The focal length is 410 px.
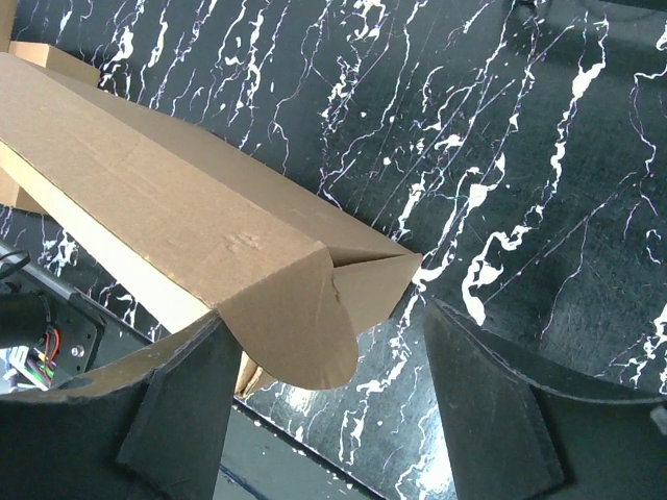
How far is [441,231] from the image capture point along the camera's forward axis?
325 millimetres

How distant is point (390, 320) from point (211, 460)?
0.240 meters

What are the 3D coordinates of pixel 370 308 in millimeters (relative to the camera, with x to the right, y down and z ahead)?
(21, 35, 267)

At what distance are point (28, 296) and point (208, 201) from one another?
0.428 meters

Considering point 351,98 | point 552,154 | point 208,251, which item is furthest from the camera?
point 351,98

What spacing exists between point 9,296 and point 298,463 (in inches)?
14.77

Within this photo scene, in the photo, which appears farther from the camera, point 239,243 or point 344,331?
point 344,331

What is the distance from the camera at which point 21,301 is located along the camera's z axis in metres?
0.456

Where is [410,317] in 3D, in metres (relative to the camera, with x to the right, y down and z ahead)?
(0.059, 0.051, 0.331)

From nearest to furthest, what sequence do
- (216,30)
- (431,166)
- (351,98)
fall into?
(431,166), (351,98), (216,30)

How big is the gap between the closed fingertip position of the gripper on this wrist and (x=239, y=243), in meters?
0.043

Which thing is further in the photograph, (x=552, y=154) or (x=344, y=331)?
(x=552, y=154)

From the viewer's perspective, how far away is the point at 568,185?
0.962 feet

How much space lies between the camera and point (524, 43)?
0.310 meters

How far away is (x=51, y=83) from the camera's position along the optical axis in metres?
0.251

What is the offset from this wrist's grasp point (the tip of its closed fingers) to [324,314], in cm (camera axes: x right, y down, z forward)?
(-0.4, 0.5, 1.7)

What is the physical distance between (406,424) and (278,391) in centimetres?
11.9

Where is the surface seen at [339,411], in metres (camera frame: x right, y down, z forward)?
(0.001, 0.135, 0.349)

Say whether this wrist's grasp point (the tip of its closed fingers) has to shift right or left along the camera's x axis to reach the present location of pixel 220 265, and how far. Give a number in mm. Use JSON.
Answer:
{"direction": "left", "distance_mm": 40}

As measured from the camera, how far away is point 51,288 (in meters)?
0.500

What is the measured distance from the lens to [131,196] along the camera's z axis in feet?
0.572

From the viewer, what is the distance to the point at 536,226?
0.300m

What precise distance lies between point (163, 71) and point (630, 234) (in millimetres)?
472

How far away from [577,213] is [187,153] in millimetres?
265

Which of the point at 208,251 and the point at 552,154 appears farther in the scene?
the point at 552,154

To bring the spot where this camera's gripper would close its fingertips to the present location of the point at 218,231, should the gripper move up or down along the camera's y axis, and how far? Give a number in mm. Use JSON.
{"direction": "up", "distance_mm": 28}

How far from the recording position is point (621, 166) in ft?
0.922
